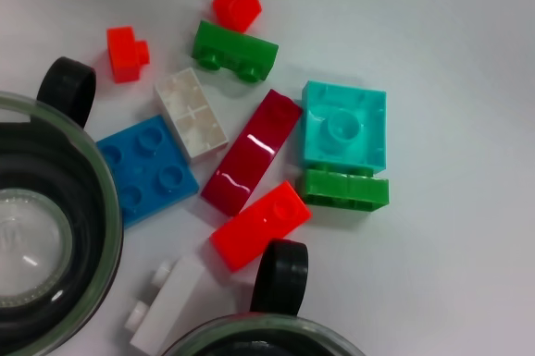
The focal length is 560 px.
If I put my fingers on the right side of the green block near <240, 53>, from the camera's view, are they between the green block near <240, 53> and the blue block near <153, 178>?
Answer:
No.
Does nudging the green block near <240, 53> toward the left edge of the picture mean closing in on the blue block near <153, 178> sideways?
Answer:
Yes.
